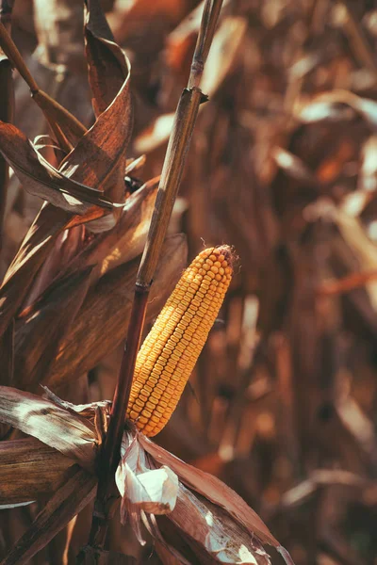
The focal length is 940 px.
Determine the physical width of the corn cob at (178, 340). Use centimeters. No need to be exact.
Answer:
Somewhere near 5 cm.
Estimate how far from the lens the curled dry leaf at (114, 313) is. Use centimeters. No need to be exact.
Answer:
Roughly 95 cm from the viewpoint.
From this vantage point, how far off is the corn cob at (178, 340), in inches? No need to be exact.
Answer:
The corn cob at (178, 340) sits about 33 in away.
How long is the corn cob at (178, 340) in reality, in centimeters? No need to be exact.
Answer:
Around 18 cm long.
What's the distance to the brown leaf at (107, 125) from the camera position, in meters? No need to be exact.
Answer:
Close to 0.88 m.
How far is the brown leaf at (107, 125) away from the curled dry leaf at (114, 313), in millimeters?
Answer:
Approximately 190 mm.
